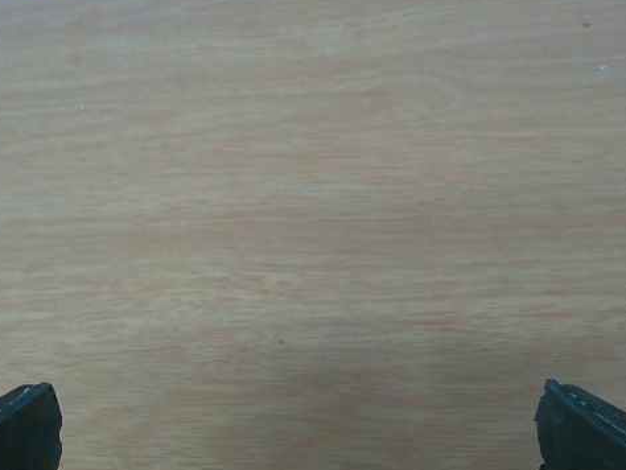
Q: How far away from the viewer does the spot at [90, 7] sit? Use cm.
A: Roughly 36.7 cm from the viewpoint.
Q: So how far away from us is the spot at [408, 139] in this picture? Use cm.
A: 24.0 cm.
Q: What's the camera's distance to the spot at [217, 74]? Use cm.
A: 29.1 cm from the camera.
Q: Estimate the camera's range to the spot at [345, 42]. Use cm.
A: It's 30.0 cm away.
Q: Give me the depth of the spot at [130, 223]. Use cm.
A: Maybe 22.2 cm.
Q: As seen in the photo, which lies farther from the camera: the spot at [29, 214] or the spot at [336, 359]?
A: Looks like the spot at [29, 214].
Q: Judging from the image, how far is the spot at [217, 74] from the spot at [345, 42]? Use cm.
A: Approximately 7.6 cm.
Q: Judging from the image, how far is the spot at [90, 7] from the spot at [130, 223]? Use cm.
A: My estimate is 23.1 cm.
